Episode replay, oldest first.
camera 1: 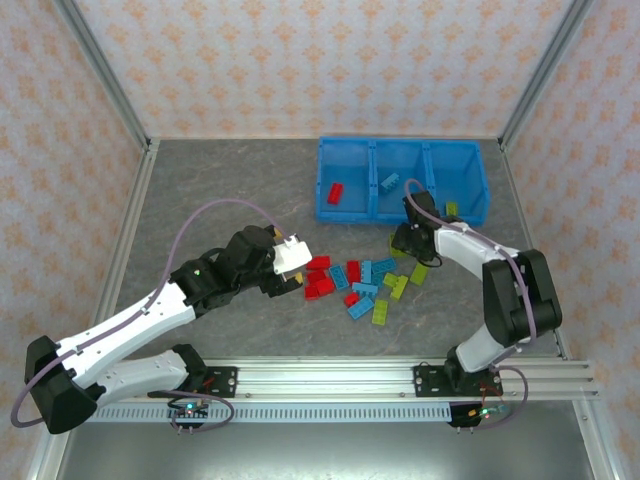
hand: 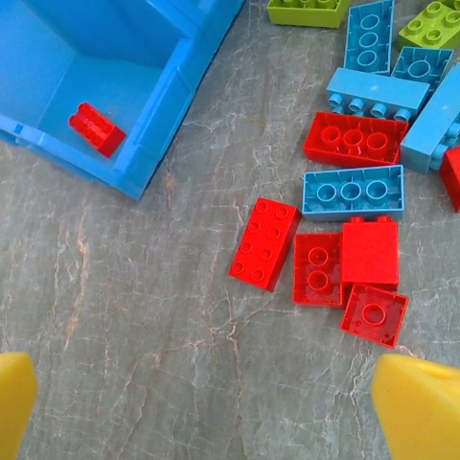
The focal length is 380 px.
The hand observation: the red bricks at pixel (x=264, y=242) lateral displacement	right: 2 inches
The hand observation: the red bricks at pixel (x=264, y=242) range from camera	11 inches
